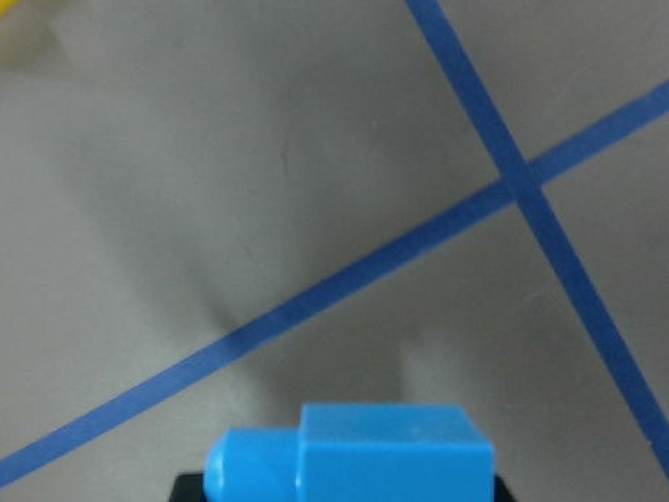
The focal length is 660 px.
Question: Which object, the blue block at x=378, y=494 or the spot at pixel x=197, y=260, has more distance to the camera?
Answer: spot at pixel x=197, y=260

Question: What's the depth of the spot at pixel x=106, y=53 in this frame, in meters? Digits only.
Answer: 0.245

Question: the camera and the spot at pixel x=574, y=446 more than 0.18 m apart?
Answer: Yes.

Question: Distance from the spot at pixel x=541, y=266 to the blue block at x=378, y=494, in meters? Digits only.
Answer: 0.137

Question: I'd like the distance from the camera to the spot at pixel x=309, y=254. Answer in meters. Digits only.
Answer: 0.250

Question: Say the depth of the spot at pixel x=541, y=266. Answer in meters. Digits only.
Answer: 0.250

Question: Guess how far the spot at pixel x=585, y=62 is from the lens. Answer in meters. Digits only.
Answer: 0.247

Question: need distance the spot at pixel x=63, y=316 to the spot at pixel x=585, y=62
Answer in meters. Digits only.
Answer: 0.216

